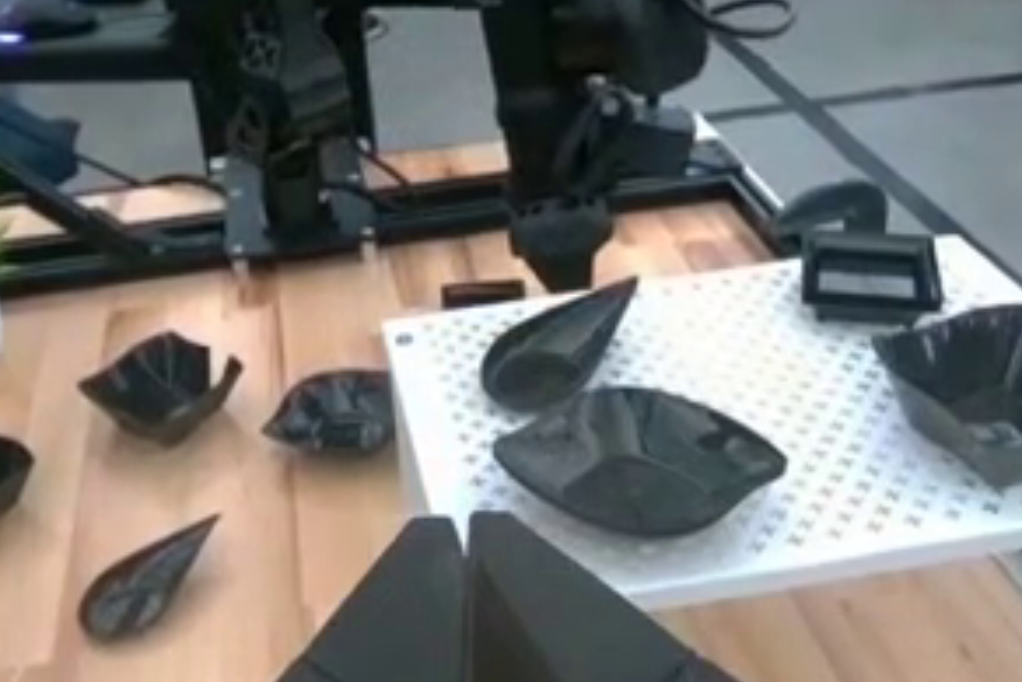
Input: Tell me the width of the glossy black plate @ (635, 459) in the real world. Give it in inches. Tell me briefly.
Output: roughly 3.4 inches
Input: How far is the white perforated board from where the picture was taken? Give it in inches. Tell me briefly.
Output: Roughly 17.7 inches from the viewpoint.
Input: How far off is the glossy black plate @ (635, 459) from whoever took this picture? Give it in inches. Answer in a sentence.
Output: It's 17.5 inches away.
